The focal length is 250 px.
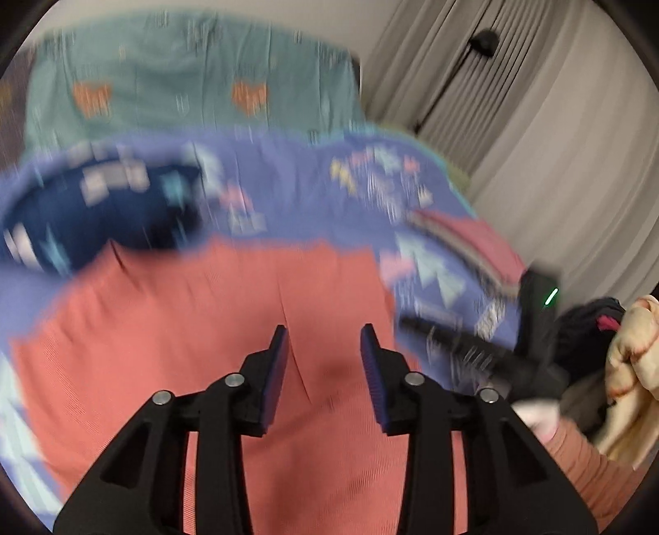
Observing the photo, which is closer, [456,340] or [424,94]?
[456,340]

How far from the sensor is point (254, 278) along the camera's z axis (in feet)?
0.87

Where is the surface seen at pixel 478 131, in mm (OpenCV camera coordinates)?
(705, -634, 896)

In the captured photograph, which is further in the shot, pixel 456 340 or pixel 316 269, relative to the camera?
pixel 316 269

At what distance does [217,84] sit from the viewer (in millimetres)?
645

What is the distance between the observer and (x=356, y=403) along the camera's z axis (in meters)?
0.21

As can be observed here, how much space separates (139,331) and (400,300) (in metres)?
0.30

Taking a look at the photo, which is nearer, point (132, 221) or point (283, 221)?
point (132, 221)

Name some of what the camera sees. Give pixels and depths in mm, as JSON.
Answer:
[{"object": "salmon garment", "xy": [214, 329], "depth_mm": 205}]

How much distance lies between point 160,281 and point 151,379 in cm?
9.6

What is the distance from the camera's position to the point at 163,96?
54.4 centimetres

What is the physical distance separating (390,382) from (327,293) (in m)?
0.20

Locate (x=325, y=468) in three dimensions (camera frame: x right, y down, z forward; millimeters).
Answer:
(-1, 158, 154)

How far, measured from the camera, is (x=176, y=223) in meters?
0.28

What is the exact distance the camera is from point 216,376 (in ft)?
0.58

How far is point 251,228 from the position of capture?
0.43 meters

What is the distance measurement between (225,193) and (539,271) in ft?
1.59

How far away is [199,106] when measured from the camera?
64.6 centimetres
